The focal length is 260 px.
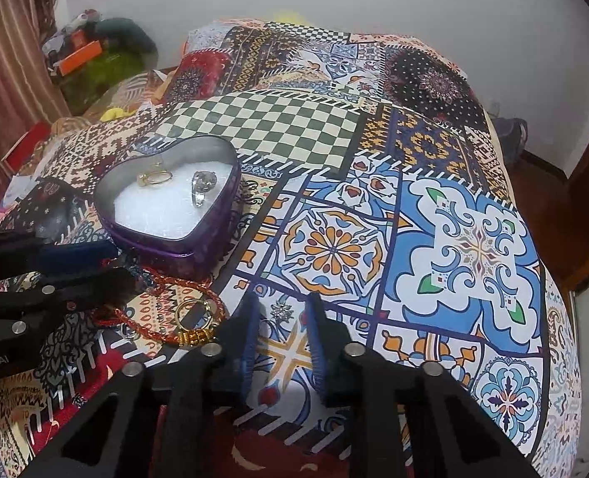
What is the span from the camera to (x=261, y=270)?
0.455 ft

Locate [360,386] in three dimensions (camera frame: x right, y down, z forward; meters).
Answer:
(0.020, 0.043, 0.064)

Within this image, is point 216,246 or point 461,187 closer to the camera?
point 216,246

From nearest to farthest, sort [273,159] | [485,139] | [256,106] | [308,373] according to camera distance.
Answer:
[308,373]
[273,159]
[256,106]
[485,139]

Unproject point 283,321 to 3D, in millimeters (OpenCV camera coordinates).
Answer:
(-5, 40, 120)

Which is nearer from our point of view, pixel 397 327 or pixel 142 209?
pixel 397 327

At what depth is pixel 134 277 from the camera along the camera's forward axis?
0.12 m

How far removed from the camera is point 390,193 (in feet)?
0.58

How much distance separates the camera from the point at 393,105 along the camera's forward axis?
25.6 cm

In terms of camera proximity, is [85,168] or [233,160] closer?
[233,160]

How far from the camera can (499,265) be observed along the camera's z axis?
5.43 inches

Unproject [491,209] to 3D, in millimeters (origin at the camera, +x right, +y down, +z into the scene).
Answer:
(162, -23, 165)

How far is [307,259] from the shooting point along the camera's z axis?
14.4 cm

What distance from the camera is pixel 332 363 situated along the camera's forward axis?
0.245 ft

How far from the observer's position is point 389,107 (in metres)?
0.25

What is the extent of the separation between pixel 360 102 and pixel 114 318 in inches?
11.39

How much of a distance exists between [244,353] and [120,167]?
154mm

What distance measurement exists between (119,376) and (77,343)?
7.0 cm

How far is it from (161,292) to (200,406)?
85 mm

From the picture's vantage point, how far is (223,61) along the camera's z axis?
46.9 centimetres

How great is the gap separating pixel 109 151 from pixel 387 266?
30.6 centimetres

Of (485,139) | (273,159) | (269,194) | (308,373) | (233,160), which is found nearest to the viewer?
(308,373)

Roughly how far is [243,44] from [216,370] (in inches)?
25.52
